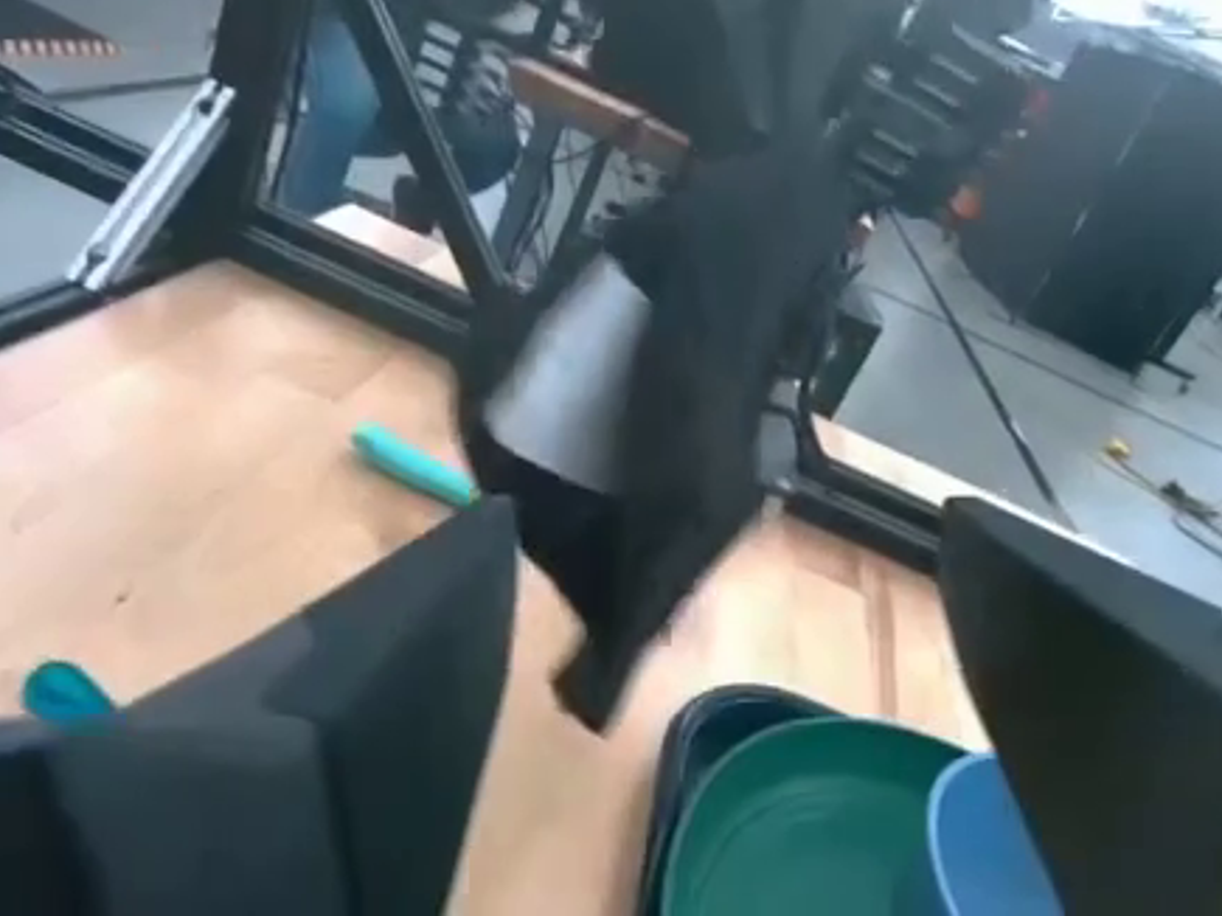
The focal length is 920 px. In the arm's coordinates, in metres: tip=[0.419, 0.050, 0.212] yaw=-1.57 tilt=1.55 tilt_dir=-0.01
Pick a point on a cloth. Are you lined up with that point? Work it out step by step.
Cloth: pixel (692, 327)
Where the gripper would land if it went straight down: below the image
Gap right in the image ~ -0.003 m
Gap up in the image ~ 0.082 m
Image right, in the arm's axes = (cos(yaw), sin(yaw)) = (cos(-1.57), sin(-1.57)) = (0.001, -1.000)
Image up, in the arm's axes = (-sin(yaw), cos(yaw)) = (1.000, 0.001)
Move = gap right * image right + gap up * image up = -0.003 * (0.001, -1.000) + 0.082 * (1.000, 0.001) = (0.082, 0.003) m
Target = tip + move = (0.419, 0.050) + (0.082, 0.003) = (0.501, 0.053) m
Distance to move = sqrt(0.082**2 + 0.003**2) = 0.082 m
Lined up (within 0.02 m)? 0.082 >= 0.02, so no
